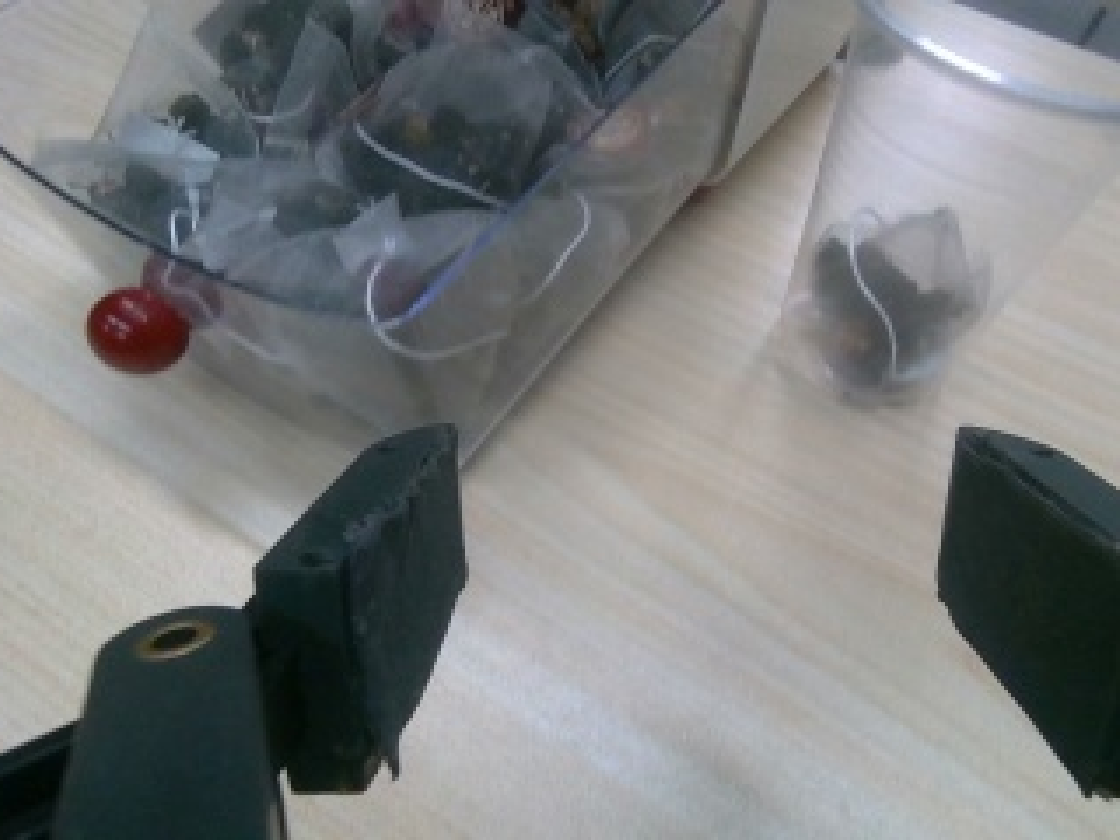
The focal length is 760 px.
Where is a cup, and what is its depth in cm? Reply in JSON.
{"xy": [1006, 96], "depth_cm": 12.5}
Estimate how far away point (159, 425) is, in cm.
17.4
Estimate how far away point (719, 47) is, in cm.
18.7
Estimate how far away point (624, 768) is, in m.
0.142
